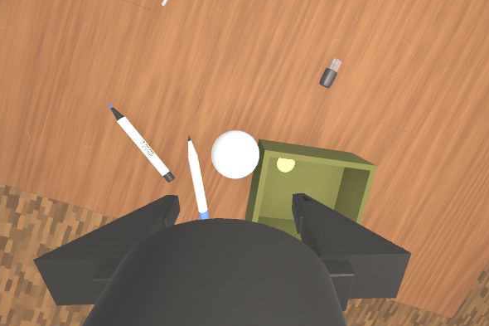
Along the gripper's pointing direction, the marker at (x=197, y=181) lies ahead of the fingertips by 155 mm.
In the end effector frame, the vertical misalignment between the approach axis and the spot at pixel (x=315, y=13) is 119 mm up.
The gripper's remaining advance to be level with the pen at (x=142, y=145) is 160 mm.
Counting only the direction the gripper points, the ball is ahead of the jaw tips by 122 mm.
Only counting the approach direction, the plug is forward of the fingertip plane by 195 mm.
